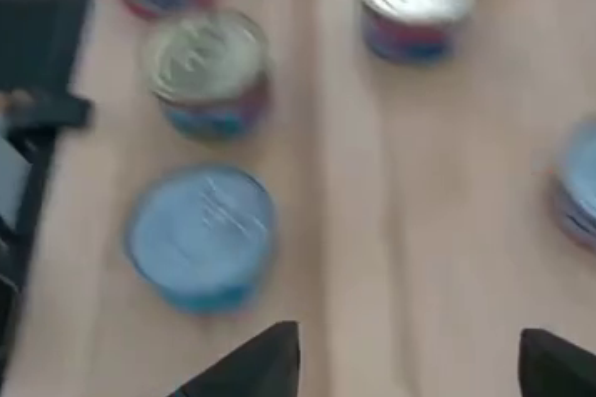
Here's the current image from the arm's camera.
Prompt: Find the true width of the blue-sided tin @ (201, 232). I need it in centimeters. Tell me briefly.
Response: To grasp the blue-sided tin @ (201, 232), the gripper must open about 8.4 cm.

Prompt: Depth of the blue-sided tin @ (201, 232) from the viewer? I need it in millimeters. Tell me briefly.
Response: The distance between the lens and the blue-sided tin @ (201, 232) is 306 mm.

